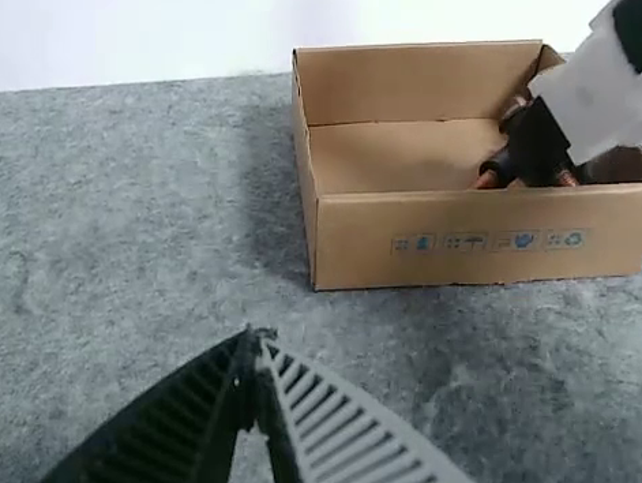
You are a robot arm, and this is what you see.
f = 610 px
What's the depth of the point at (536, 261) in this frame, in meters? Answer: 0.279 m.
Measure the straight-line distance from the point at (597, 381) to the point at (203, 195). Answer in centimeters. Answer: 21.1 cm.
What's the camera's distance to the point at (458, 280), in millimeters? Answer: 283 mm.
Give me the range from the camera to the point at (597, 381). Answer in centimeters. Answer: 24.7 cm.
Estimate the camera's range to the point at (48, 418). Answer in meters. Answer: 0.229 m.
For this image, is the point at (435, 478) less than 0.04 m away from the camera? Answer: No.
